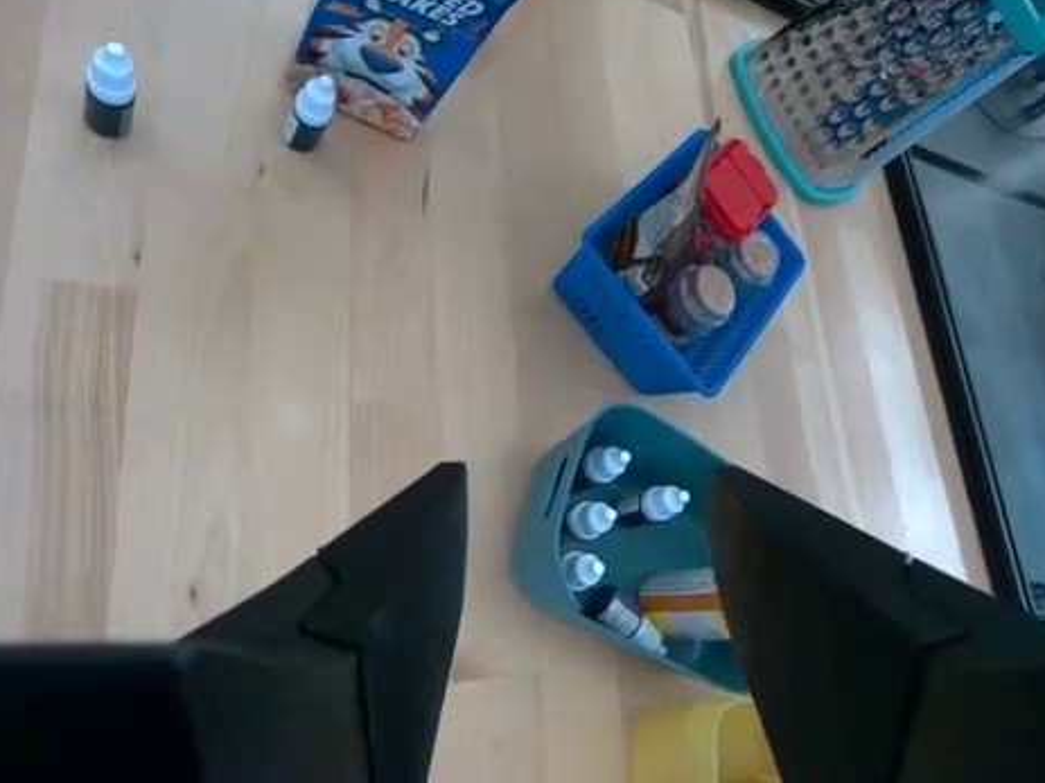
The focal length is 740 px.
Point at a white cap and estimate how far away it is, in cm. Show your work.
Position in the image: (111, 64)
Edges: (110, 44), (110, 104)
Span in the image = 104 - 44 = 60 px
Actual span ≈ 2.4 cm
Depth = focal length * actual span / span in the image = 740 * 2.4 / 60 = 29.6 cm
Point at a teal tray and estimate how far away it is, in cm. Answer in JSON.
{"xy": [662, 547], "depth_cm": 41.8}
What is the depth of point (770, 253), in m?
0.456
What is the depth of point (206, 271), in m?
0.334
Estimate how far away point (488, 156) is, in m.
0.443
